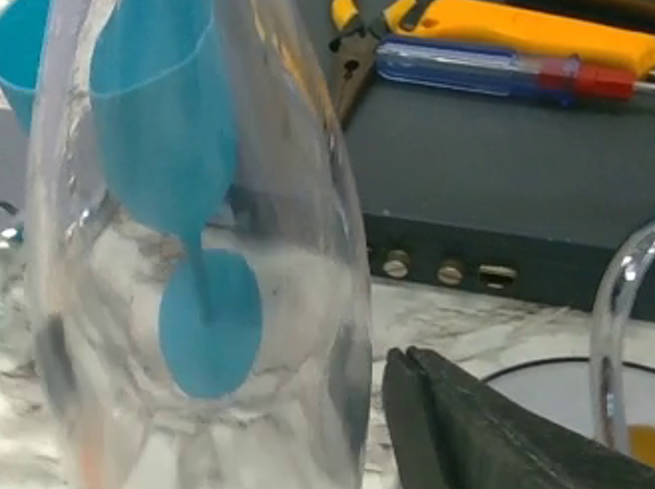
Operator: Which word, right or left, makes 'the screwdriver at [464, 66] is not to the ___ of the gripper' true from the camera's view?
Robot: left
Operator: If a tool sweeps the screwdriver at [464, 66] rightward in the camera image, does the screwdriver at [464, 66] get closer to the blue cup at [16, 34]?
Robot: no
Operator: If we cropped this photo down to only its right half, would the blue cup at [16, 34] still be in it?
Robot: no
